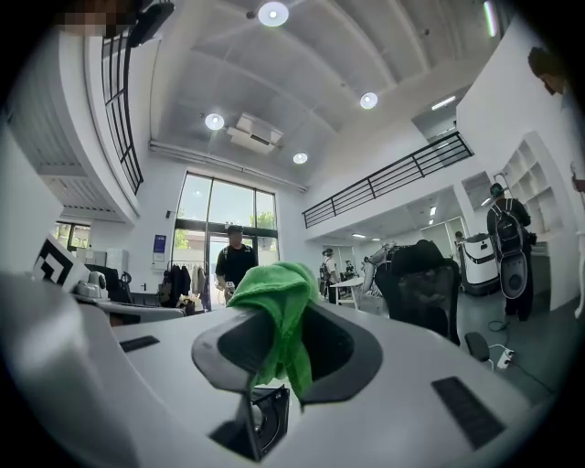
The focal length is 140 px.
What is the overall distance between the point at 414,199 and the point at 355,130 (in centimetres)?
334.6

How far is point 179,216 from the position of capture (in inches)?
132.64

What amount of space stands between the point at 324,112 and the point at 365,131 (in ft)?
5.130

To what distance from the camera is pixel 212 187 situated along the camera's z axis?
13.946ft

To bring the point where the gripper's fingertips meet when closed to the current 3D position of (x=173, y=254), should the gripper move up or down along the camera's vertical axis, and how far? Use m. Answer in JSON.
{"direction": "down", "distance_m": 0.542}

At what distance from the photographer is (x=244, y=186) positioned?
5.042 meters

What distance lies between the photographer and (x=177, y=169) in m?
3.379

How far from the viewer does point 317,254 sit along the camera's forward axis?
5.911 metres

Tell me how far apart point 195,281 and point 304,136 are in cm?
589.7

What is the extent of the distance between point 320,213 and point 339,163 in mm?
2076

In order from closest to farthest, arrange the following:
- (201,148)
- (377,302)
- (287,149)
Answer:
(377,302), (201,148), (287,149)

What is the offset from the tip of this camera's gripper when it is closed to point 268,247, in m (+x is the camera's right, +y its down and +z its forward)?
(-0.828, 0.484, 4.835)

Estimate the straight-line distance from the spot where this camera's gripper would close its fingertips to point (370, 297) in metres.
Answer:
4.347

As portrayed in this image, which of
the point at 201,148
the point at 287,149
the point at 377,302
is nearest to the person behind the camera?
the point at 377,302

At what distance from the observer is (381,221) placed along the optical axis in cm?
406.8

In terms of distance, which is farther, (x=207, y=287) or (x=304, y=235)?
(x=304, y=235)

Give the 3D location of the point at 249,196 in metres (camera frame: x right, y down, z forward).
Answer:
(-1.591, -1.403, 5.112)

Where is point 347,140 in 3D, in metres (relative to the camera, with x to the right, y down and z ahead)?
(2.118, -3.461, 4.415)

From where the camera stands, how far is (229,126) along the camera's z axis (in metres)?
3.444

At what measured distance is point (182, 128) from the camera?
3.163 metres

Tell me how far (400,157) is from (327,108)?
2.860 m

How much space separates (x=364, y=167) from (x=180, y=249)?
6061 mm

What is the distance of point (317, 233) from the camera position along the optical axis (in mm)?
5221

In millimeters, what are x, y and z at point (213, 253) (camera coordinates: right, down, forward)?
(-2335, 637, 3806)

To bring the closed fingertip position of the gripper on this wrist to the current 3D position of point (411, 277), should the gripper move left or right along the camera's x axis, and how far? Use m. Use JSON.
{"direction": "right", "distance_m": 0.772}

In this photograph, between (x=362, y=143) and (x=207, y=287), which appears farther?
(x=362, y=143)
